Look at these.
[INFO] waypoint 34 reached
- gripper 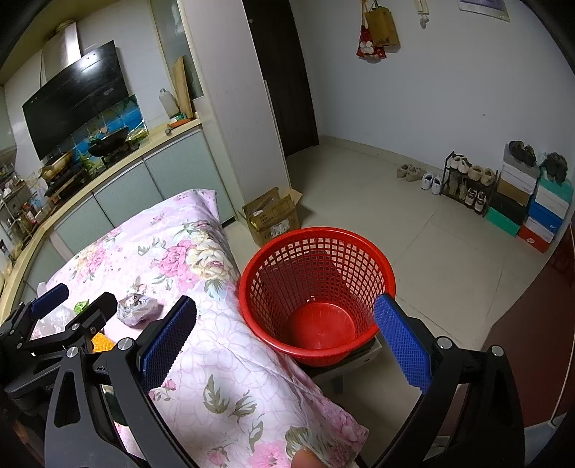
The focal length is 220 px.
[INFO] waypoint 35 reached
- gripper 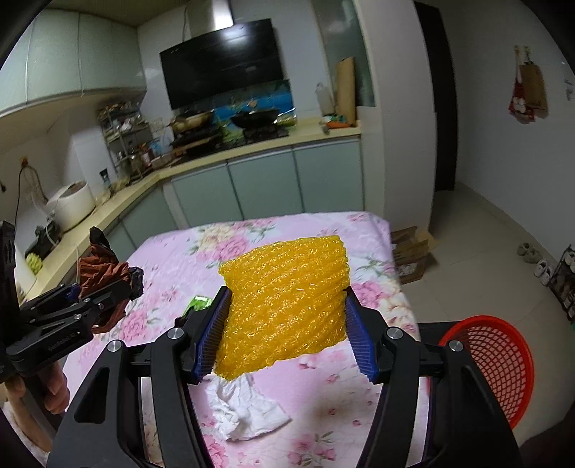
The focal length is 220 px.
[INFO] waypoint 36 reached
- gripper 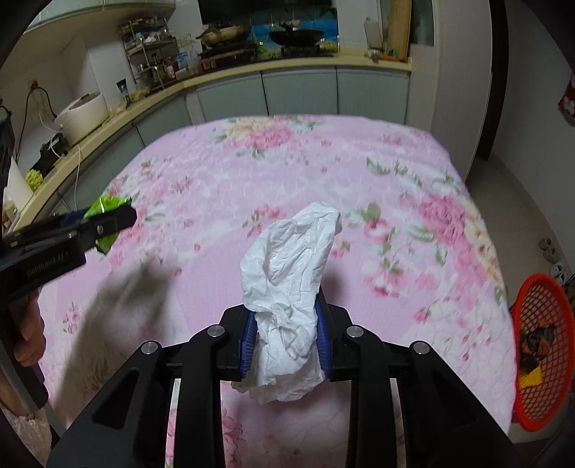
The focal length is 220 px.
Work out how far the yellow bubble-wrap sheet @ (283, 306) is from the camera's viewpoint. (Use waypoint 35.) The yellow bubble-wrap sheet @ (283, 306) is at a depth of 0.099 m.
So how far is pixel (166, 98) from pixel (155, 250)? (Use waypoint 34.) The straight-line distance between pixel (166, 98) and pixel (155, 250) is 1.468 m.
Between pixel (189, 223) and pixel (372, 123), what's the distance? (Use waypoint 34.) The vector from pixel (189, 223) to pixel (372, 123) has a length of 1.951 m.
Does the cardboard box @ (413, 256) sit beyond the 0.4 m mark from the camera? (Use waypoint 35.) yep
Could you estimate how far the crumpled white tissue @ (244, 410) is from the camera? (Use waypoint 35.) The depth of the crumpled white tissue @ (244, 410) is 0.187 m.
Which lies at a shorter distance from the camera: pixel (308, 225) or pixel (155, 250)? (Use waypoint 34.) Of pixel (308, 225) and pixel (155, 250), nearest the camera position is pixel (155, 250).
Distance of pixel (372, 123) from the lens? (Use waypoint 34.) The z-distance from the camera to pixel (372, 123) is 1.751 m.
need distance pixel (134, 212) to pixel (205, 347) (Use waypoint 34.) The distance from pixel (134, 212) to pixel (205, 347) is 1.207 m.
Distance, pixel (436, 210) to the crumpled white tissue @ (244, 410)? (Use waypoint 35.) The segment joining pixel (436, 210) and the crumpled white tissue @ (244, 410) has a length of 2.009 m.
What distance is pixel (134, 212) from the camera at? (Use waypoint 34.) The camera sees pixel (134, 212) at a depth of 1.083 m.
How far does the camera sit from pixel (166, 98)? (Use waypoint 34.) In camera coordinates, pixel (166, 98) has a depth of 1.218 m.
